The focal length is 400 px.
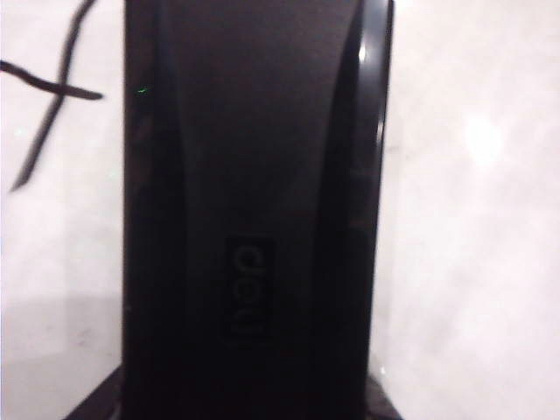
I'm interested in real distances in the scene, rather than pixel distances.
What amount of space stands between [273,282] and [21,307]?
84 millimetres

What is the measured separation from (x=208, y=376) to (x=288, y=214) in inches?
1.31

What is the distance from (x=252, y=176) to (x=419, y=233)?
5.8 cm

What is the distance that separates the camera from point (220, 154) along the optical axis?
0.068m

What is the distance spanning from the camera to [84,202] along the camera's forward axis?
0.353ft

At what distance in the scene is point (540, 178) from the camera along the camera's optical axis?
106 millimetres

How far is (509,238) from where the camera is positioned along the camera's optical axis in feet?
0.354

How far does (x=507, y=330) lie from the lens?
0.364ft

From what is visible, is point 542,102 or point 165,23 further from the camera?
point 542,102

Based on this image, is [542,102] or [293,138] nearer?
[293,138]

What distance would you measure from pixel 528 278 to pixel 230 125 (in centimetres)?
9.2

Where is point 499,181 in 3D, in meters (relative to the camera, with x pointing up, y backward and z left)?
(0.007, -0.106, -0.057)

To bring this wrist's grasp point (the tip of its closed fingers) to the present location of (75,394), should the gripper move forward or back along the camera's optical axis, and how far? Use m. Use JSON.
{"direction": "forward", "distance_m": 0.019}

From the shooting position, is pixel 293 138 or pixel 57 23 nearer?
pixel 293 138

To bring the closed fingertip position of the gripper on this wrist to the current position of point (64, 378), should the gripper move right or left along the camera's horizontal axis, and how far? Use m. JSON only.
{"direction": "left", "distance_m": 0.054}

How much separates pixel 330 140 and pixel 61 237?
8.2 cm

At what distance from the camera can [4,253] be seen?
0.109 meters

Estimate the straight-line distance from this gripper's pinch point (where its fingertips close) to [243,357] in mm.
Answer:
25

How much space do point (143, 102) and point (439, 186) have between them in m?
0.077

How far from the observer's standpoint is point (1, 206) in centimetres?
10.8

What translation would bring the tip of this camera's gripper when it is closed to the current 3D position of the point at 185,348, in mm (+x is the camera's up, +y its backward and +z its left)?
(12, 23, 9)

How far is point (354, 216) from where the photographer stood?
0.233 feet

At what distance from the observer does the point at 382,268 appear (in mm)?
109

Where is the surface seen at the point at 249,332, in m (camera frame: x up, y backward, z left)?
(-0.022, -0.072, 0.006)

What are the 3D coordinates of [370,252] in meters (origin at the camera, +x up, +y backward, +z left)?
(-0.008, -0.072, -0.016)
